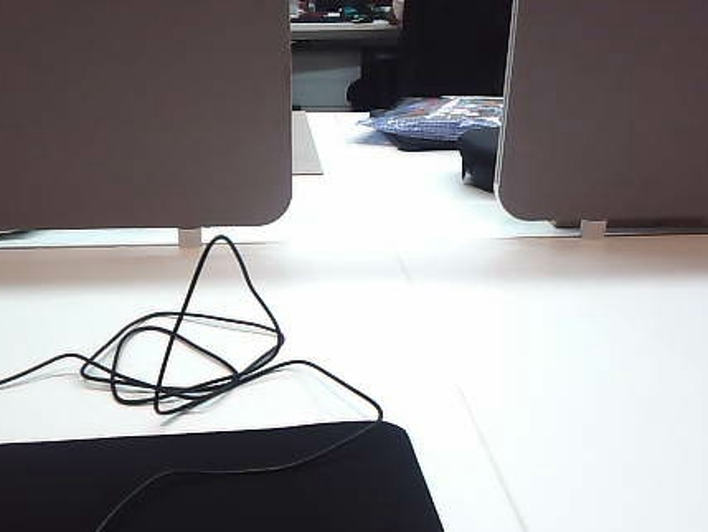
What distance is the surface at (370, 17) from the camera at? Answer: Its depth is about 408.0 cm.
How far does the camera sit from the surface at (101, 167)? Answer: Roughly 69.3 cm.
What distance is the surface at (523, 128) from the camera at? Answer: 73.4 cm from the camera.
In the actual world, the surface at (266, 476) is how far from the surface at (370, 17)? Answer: They're about 395.8 cm apart.
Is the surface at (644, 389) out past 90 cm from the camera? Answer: No.
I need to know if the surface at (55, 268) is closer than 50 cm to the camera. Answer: No.
